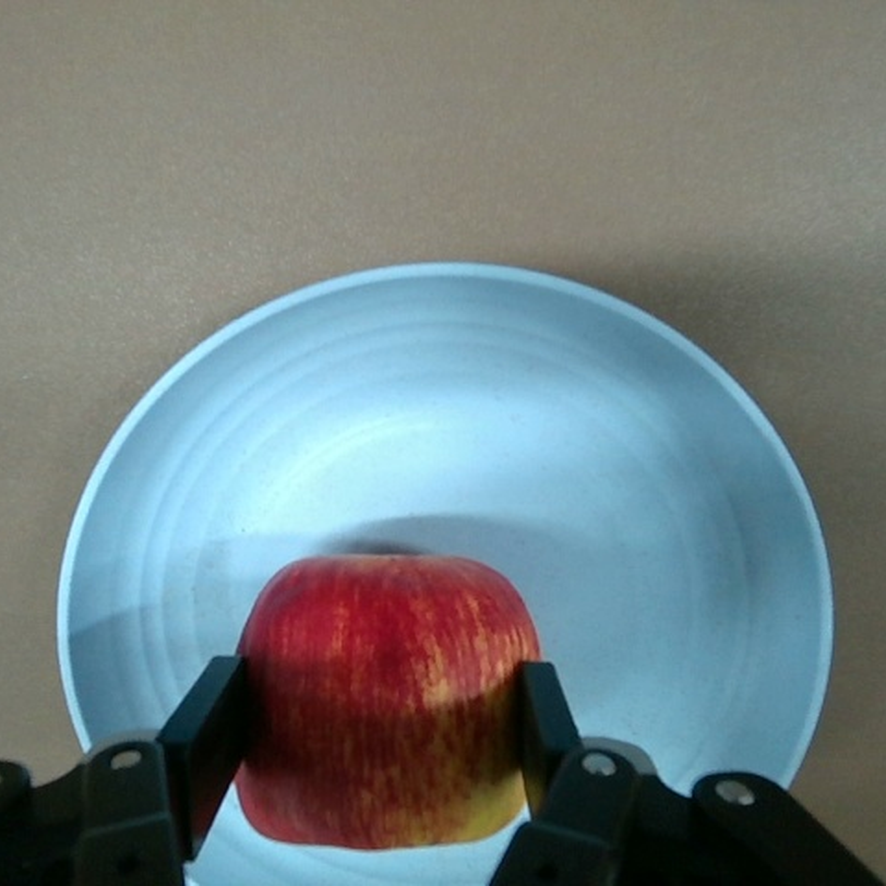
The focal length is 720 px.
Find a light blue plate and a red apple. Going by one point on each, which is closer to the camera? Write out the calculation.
Light blue plate: at (440, 407), depth ≈ 19.2 cm
Red apple: at (386, 694), depth ≈ 13.5 cm
Depths: 13.5 < 19.2
Answer: red apple
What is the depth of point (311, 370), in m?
0.186
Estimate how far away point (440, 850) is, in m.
0.215
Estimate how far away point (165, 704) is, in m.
0.202
